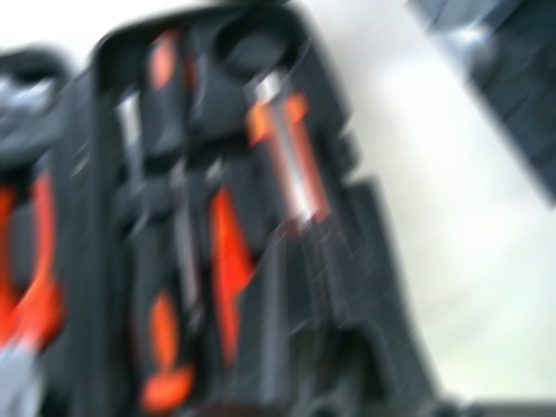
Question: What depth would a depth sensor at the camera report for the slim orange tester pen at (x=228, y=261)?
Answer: 169mm.

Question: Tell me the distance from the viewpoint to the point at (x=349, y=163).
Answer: 176mm.

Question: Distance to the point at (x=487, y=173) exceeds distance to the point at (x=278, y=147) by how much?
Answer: 27mm.

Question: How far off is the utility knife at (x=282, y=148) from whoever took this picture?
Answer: 174mm.

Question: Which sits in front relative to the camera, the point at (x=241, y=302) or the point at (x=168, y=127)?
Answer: The point at (x=241, y=302).

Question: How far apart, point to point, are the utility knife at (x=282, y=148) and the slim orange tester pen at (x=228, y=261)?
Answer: 63mm.

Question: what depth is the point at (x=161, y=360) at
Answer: 152mm.

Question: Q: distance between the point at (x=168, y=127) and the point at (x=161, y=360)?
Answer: 121mm.

